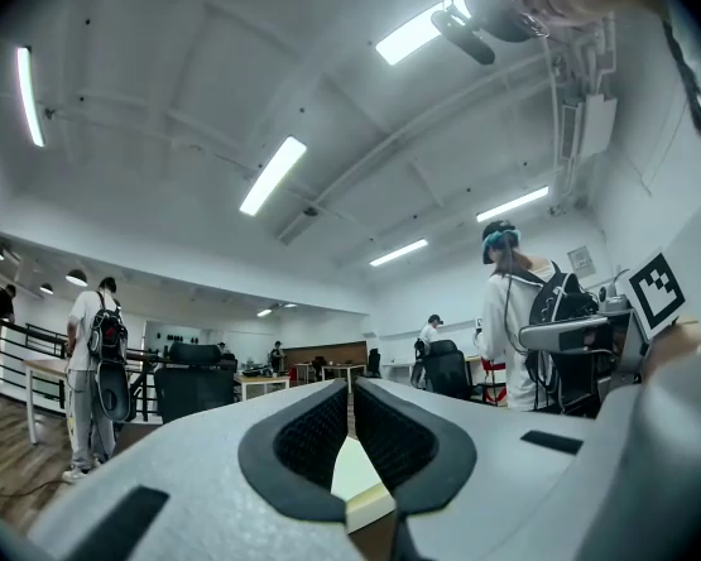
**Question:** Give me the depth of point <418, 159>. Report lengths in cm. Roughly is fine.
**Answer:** 238cm.

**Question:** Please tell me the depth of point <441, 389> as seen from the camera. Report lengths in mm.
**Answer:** 1751mm.

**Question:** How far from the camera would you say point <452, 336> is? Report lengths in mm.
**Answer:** 3873mm.

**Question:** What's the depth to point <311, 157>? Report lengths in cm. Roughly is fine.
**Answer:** 241cm.

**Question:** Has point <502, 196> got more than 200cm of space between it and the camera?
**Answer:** Yes.

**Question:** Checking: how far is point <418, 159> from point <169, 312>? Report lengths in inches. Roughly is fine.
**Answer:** 251in.

